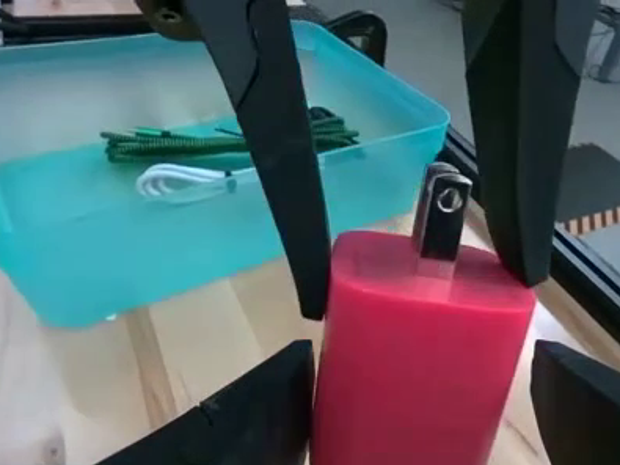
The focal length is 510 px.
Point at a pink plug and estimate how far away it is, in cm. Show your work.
Pixel: (427, 319)
Edges: (327, 320), (521, 343)
Size in pixels = √((521 − 327)² + (343 − 320)²) = 195 px
Physical size ≈ 3.2 cm
Distance from the camera = focal length × physical size ÷ size in pixels = 510 × 3.2 ÷ 195 = 8.4 cm
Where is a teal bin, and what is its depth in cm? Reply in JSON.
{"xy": [99, 250], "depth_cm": 22.9}
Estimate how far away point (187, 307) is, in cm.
27.0
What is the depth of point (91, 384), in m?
0.230
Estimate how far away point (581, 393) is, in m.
0.088
